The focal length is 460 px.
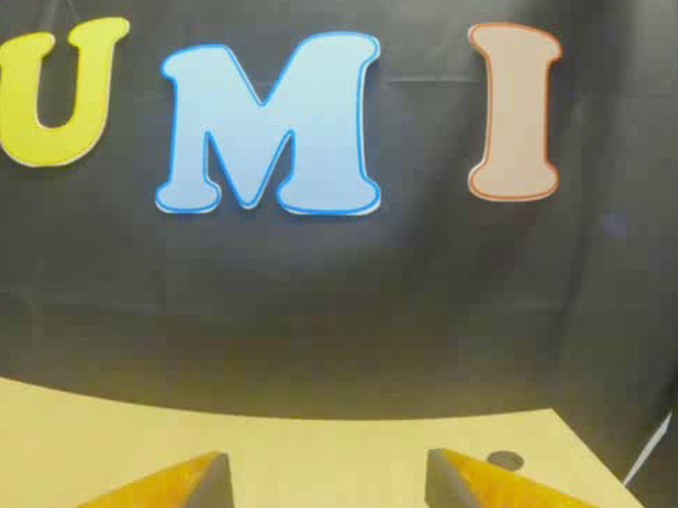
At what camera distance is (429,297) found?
2.152ft

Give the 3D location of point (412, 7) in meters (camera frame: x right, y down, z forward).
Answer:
(0.109, -0.412, 0.566)

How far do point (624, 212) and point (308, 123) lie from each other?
0.499 metres

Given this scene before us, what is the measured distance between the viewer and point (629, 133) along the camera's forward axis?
554 mm

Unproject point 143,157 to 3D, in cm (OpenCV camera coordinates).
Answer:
(-30.4, -17.0, 63.7)

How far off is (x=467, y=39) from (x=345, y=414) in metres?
0.694

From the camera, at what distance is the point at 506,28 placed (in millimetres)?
559

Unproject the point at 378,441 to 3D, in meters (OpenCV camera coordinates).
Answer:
(0.056, 0.297, 0.577)

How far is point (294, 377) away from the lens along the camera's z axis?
2.280 ft

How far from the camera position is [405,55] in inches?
22.95

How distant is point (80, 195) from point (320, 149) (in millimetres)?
406

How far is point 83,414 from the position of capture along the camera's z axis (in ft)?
1.895

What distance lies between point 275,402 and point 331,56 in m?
0.621

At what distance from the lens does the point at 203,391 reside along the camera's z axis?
2.327ft

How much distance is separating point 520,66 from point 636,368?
1.964 ft

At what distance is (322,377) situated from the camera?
27.24 inches

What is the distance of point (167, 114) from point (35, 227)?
0.336m

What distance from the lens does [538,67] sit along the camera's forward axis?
0.568 m
